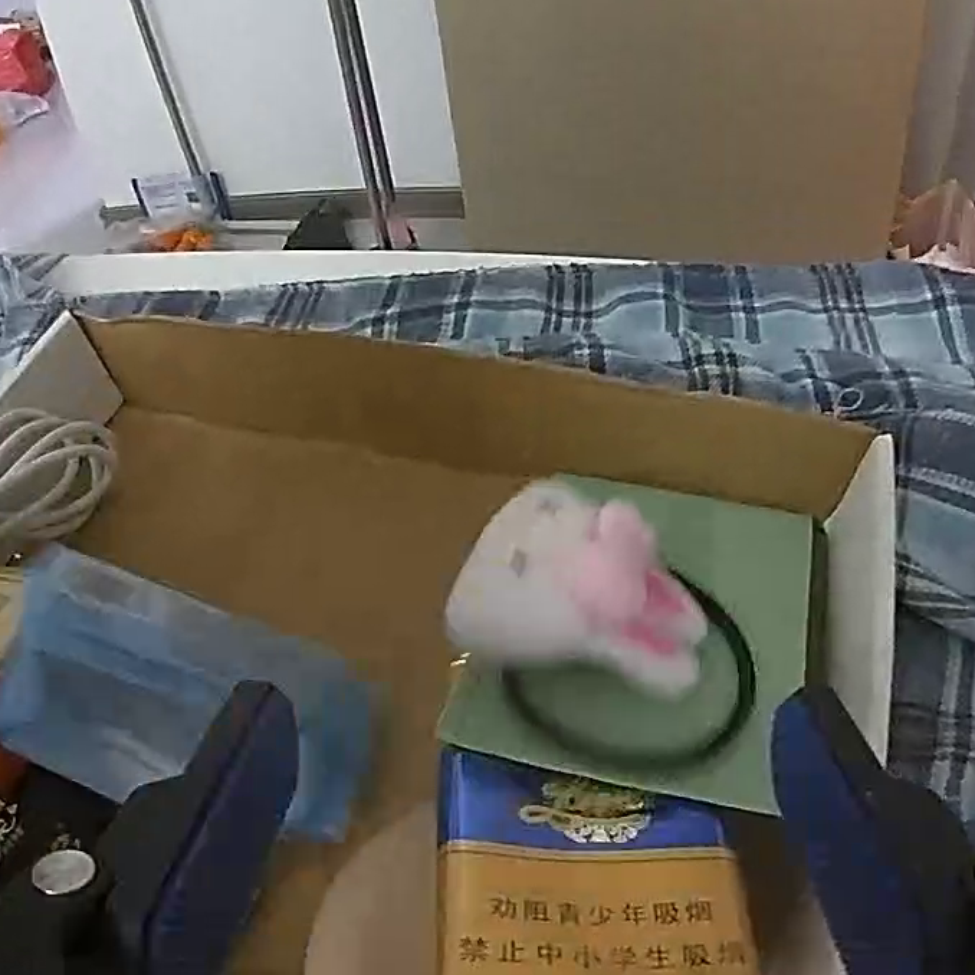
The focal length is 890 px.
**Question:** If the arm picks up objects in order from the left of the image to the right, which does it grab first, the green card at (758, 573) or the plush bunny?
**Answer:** The plush bunny.

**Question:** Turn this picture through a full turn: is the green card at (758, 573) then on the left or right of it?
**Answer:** Right.

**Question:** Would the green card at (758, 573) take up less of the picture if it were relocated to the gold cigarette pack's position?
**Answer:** No.

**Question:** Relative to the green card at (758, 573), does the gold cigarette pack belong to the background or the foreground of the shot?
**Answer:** The foreground.

